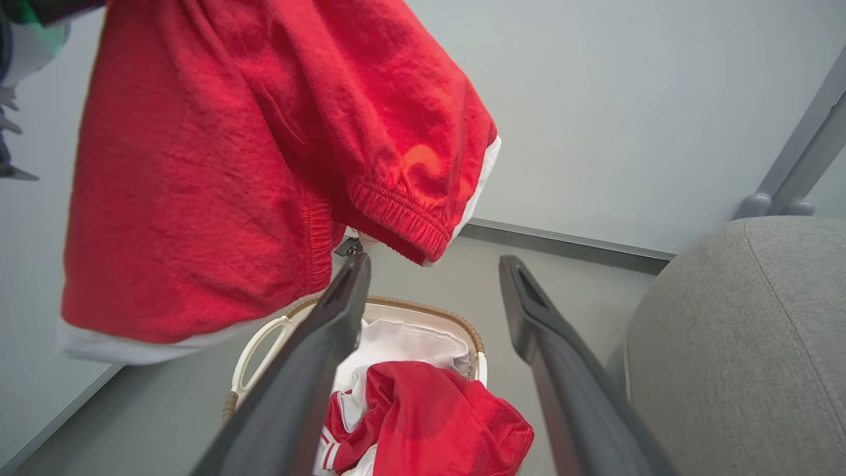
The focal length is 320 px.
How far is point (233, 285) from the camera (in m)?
0.143
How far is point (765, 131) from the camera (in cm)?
46.8
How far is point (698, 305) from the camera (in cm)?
30.6
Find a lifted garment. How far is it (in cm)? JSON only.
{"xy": [231, 164], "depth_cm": 13.2}
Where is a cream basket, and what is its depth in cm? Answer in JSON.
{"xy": [457, 322], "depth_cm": 45.5}
